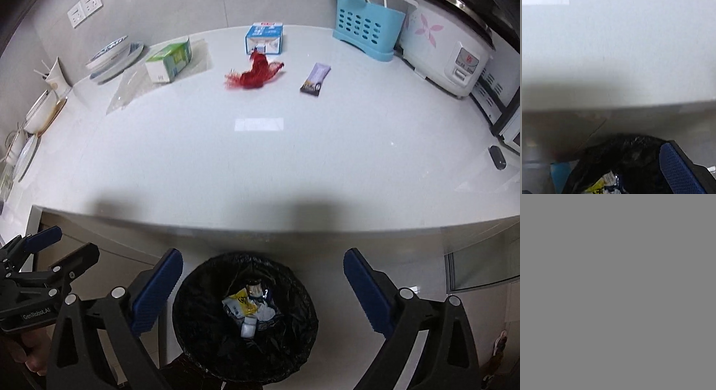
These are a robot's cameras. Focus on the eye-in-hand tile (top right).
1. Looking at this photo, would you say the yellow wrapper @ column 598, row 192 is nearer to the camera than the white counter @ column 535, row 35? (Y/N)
N
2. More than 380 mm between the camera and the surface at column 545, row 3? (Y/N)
N
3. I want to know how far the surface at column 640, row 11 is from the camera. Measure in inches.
Looks like 8.8 in.
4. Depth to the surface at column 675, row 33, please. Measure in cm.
The camera is 22.7 cm from the surface at column 675, row 33.
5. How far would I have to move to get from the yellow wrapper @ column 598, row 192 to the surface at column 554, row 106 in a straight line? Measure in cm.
Somewhere around 46.2 cm.
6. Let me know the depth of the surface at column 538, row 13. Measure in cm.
18.7 cm from the camera.
